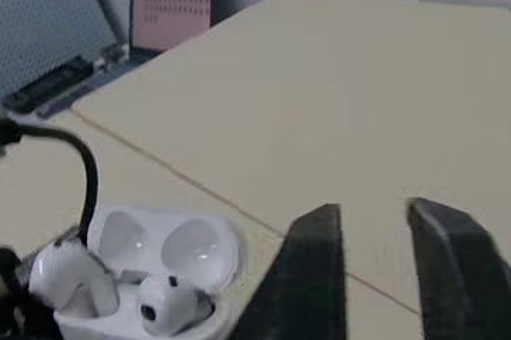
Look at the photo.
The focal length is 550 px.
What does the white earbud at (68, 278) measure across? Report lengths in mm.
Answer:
17
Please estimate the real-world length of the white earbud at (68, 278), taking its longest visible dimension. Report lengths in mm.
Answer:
26
